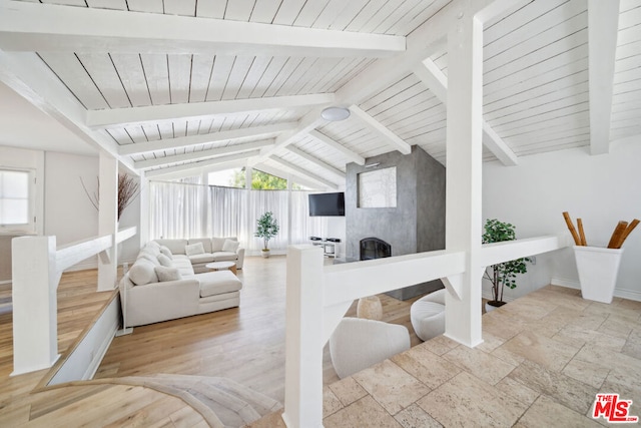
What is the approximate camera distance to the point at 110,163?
3.05m

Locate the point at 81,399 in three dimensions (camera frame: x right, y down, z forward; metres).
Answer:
(-1.24, 0.96, 1.24)

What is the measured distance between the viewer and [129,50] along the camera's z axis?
1.30 metres

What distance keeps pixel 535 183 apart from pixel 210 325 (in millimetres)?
4715

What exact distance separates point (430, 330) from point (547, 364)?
1120 millimetres

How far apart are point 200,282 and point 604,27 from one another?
179 inches

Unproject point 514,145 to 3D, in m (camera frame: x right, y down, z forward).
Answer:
(2.60, -0.91, 3.20)

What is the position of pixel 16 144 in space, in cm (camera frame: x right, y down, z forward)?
(-447, -102, 350)

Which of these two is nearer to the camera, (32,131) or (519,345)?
(519,345)

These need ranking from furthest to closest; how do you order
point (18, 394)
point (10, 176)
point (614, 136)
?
point (10, 176) > point (614, 136) > point (18, 394)

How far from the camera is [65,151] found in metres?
3.96

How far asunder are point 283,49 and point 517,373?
2.23 m

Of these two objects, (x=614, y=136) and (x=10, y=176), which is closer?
(x=614, y=136)

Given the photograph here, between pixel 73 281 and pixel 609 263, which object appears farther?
pixel 73 281

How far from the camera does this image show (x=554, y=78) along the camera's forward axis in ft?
6.81

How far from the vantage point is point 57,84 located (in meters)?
1.65

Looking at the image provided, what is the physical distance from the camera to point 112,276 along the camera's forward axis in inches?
120

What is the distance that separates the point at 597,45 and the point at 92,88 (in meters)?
3.59

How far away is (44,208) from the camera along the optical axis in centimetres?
390

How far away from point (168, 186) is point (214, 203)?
1.20 m

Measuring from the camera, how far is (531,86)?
221cm

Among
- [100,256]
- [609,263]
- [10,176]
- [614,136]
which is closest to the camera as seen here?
[609,263]

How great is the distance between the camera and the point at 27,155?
3.74 metres
